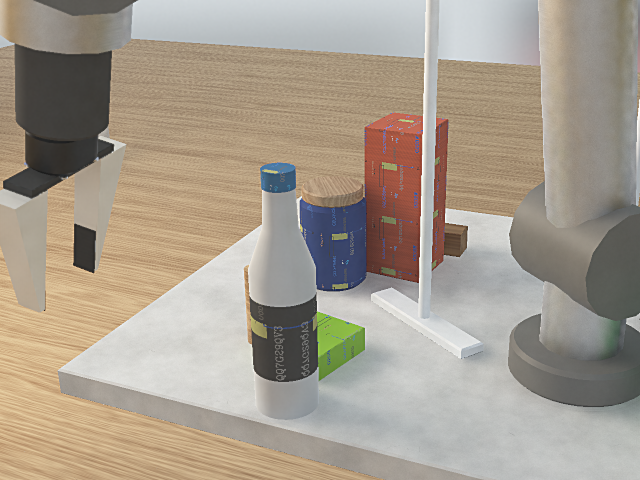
the bottle near (283, 304) estimated length ... 9.3 inches
measured depth of the jar near (335, 230) ... 40.3 inches
range the bottle near (283, 304) to the jar near (335, 230) ... 10.5 inches
the bottle near (283, 304) width estimate ... 2.3 inches
